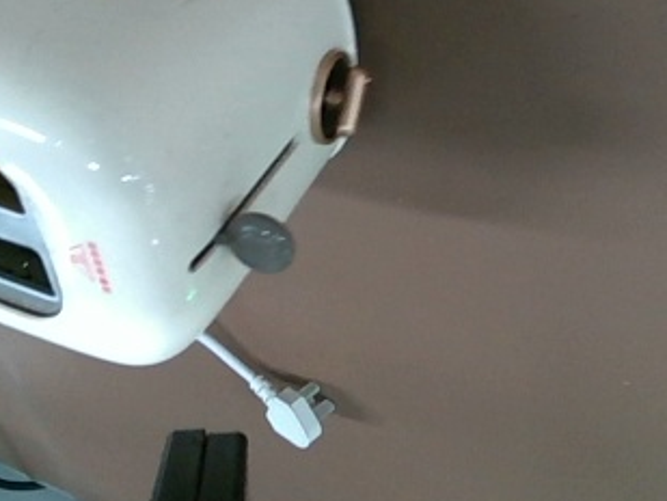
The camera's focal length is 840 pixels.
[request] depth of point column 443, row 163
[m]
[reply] approx. 0.395 metres
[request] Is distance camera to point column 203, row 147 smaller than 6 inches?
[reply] no
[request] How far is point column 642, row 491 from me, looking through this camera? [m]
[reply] approx. 0.498 metres
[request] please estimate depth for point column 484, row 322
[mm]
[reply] approx. 456 millimetres
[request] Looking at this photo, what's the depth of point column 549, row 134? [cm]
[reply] approx. 36.1 centimetres
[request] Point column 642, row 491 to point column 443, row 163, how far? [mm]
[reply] approx. 238 millimetres
